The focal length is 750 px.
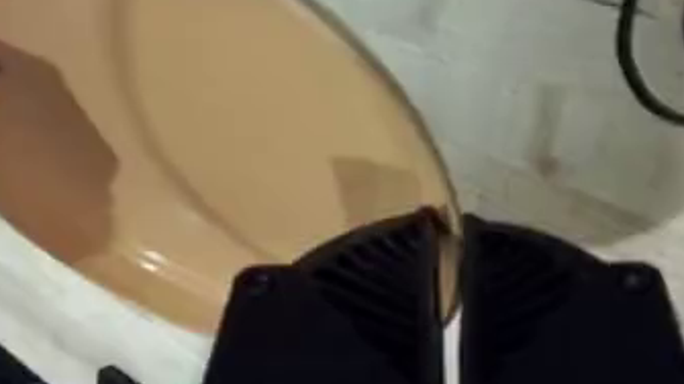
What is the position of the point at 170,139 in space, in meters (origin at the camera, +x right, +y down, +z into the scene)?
(-0.049, -0.015, 0.223)

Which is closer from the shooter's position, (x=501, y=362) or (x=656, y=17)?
(x=501, y=362)

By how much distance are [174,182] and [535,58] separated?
210mm

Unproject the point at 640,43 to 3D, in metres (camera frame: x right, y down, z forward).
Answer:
(0.139, -0.069, 0.332)

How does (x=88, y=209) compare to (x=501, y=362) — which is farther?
(x=88, y=209)

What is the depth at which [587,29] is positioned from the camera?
1.138 feet

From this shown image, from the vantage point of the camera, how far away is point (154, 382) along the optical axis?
625mm

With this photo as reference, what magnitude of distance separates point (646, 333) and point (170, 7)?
5.44 inches

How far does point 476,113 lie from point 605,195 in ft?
0.269

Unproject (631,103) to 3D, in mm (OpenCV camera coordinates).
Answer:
(137, -42, 339)

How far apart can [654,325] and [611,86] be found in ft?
0.755

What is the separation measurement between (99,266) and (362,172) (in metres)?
0.097

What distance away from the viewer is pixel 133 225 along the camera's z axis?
0.788ft

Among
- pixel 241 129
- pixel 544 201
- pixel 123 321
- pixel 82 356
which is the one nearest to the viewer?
pixel 241 129

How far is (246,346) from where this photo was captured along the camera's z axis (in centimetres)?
14.9

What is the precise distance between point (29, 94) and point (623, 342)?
19.0 centimetres

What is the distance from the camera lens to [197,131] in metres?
0.217

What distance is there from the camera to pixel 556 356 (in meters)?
0.135

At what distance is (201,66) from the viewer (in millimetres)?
203

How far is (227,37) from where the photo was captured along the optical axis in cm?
19.3

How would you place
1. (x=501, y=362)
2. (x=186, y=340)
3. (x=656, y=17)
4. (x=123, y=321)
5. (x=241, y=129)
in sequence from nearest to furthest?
(x=501, y=362), (x=241, y=129), (x=656, y=17), (x=186, y=340), (x=123, y=321)

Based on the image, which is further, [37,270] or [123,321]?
[37,270]

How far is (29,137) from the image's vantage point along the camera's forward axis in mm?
247
